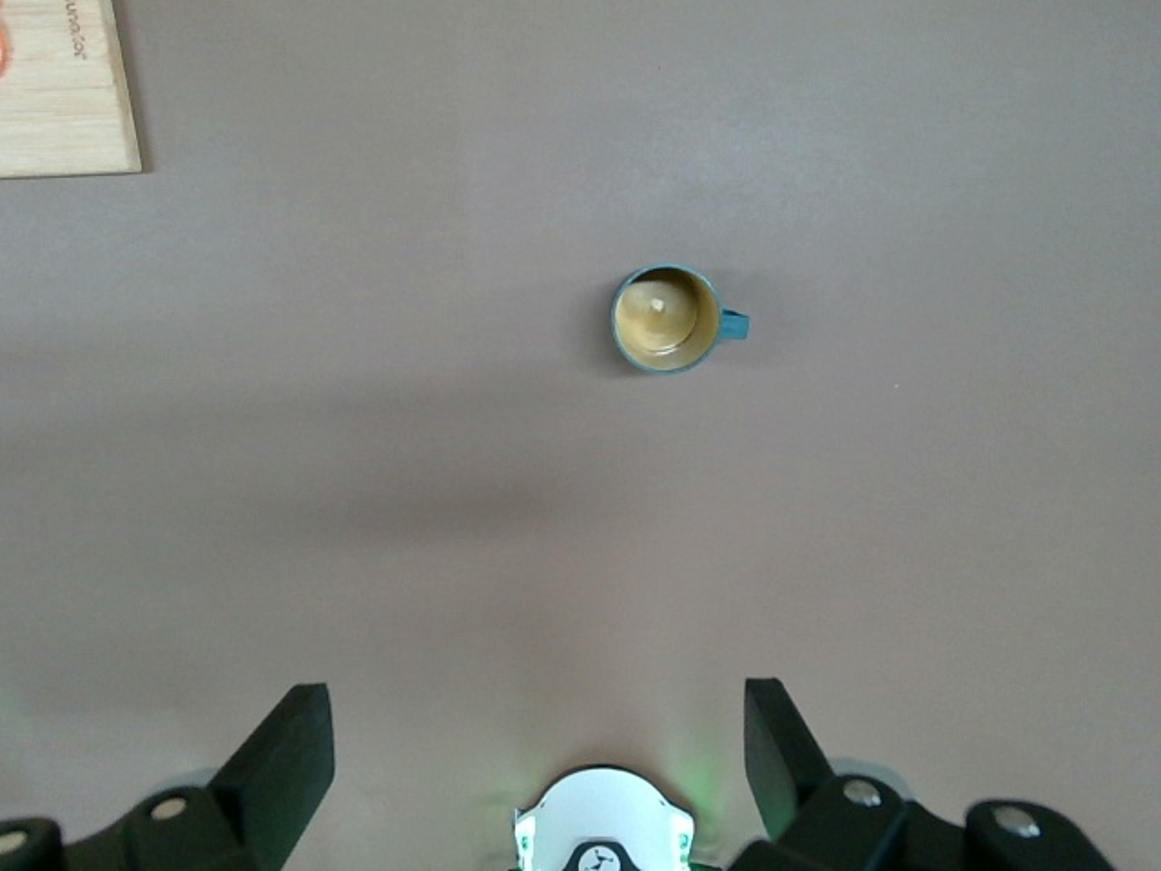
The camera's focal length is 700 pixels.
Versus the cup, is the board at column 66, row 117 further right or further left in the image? Left.
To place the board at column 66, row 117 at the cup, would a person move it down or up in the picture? Down.
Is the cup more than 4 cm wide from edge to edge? Yes.
